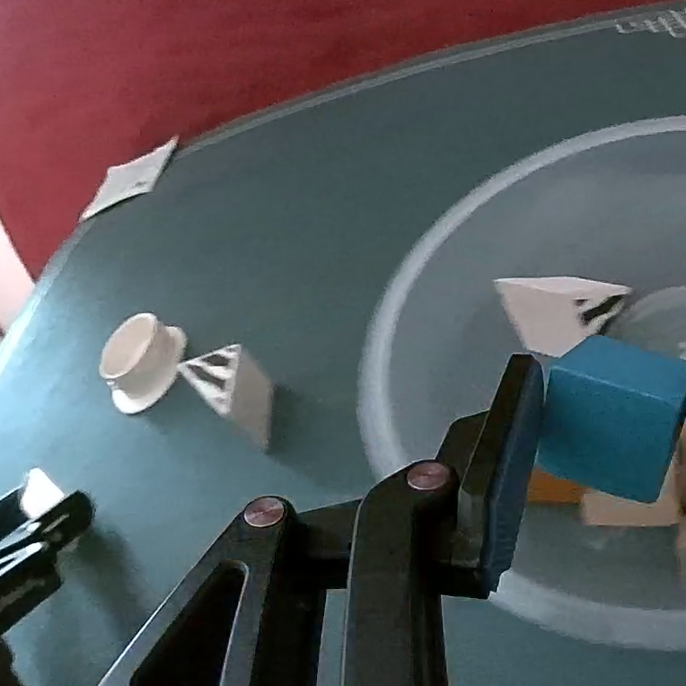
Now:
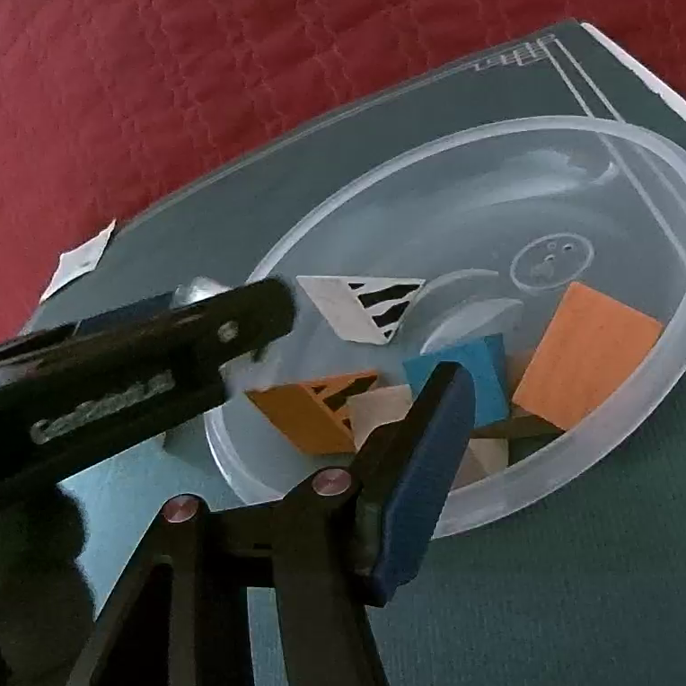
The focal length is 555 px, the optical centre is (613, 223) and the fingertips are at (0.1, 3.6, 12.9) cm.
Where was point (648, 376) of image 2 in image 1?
out of view
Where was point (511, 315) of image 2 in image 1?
out of view
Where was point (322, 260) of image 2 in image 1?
[505, 245]
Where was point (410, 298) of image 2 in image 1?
[618, 312]
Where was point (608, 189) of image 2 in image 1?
out of view
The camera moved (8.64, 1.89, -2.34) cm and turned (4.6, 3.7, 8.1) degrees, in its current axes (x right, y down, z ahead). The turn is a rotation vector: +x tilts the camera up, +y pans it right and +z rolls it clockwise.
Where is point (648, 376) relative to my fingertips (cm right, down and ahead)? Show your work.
Match in image 1: out of view, so can't triangulate
Estimated depth ≈ 13.9 cm
Right of the camera = (x − centre x) × depth / focal length = (648 − 613) × 13.9 / 555 = 0.9 cm
Down from the camera = (y − centre y) × depth / focal length = (376 − 223) × 13.9 / 555 = 3.8 cm
Offset = (right, down, depth) − fingertips = (0.9, 3.8, 13.9) − (0.1, 3.6, 12.9) = (0.8, 0.2, 1.0) cm
Would closing now pinch that exact spot? maybe
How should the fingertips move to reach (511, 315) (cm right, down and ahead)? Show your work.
Match in image 1: out of view, so can't triangulate
Estimated depth ≈ 21.9 cm
Right of the camera = (x − centre x) × depth / focal length = (511 − 613) × 21.9 / 555 = -4.0 cm
Down from the camera = (y − centre y) × depth / focal length = (315 − 223) × 21.9 / 555 = 3.6 cm
Offset = (right, down, depth) − fingertips = (-4.0, 3.6, 21.9) − (0.1, 3.6, 12.9) = (-4.1, 0.0, 9.0) cm
Would closing now pinch that exact spot? no
